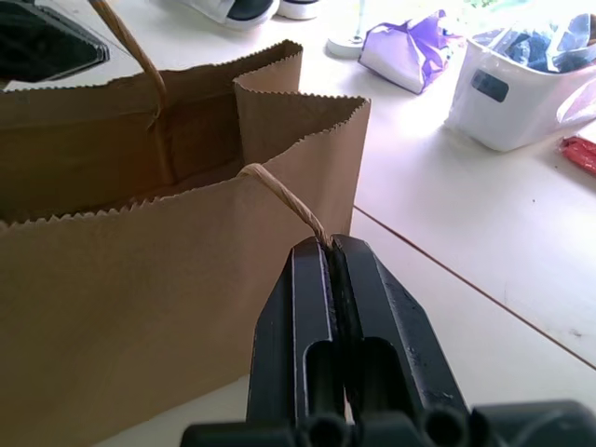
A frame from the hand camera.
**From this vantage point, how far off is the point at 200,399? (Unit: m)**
0.170 metres

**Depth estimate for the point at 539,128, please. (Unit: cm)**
34.8 centimetres

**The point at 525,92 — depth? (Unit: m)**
0.319 metres

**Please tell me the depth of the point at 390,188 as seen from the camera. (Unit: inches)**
12.5 inches

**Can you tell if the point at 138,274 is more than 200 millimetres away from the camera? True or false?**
false

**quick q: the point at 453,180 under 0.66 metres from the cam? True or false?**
true

